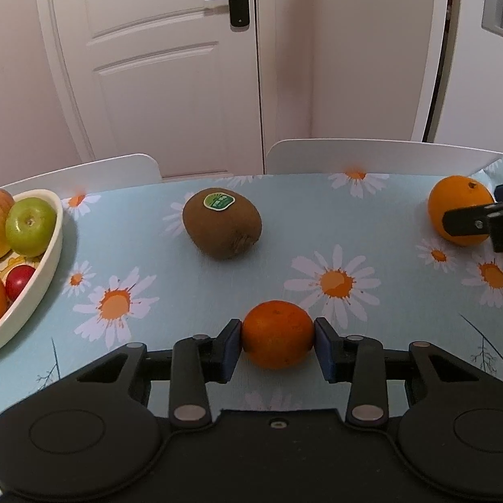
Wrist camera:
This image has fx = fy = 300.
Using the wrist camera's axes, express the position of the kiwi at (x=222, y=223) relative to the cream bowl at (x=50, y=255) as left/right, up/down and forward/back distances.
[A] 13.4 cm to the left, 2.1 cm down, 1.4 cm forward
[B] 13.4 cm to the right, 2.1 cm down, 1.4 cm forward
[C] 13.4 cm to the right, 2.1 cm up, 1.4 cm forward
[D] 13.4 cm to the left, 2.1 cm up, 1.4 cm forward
C
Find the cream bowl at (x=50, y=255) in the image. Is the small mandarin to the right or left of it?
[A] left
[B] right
B
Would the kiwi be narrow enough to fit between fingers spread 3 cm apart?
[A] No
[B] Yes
A
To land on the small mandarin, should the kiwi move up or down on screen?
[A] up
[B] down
B
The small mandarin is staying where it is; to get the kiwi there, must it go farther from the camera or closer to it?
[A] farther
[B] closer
B
